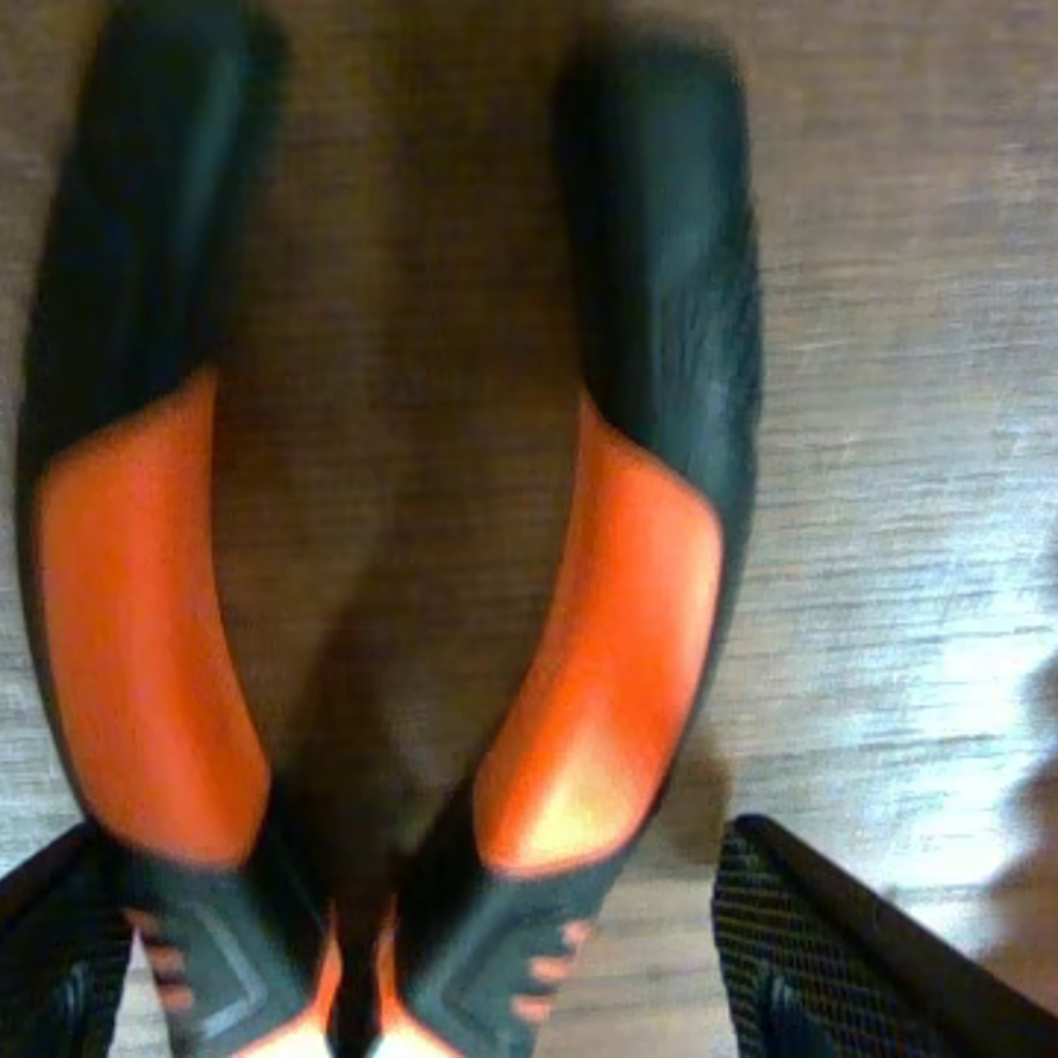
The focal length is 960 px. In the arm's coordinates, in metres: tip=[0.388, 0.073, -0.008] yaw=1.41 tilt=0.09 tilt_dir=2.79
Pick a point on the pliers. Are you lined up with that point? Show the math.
Pliers: at (506, 877)
Spot straight below the gripper: (419, 868)
Gap right in the image ~ 0.006 m
Gap up in the image ~ 0.011 m
Image right, in the arm's axes = (cos(yaw), sin(yaw)) = (cos(1.41), sin(1.41)) = (0.160, 0.987)
Image up, in the arm's axes = (-sin(yaw), cos(yaw)) = (-0.987, 0.160)
Move = gap right * image right + gap up * image up = 0.006 * (0.160, 0.987) + 0.011 * (-0.987, 0.160) = (-0.010, 0.008) m
New position = tip + move = (0.388, 0.073) + (-0.010, 0.008) = (0.378, 0.081) m
Length of the move = sqrt((-0.010)**2 + 0.008**2) = 0.013 m
Lined up (within 0.02 m)? 0.013 < 0.02, so yes
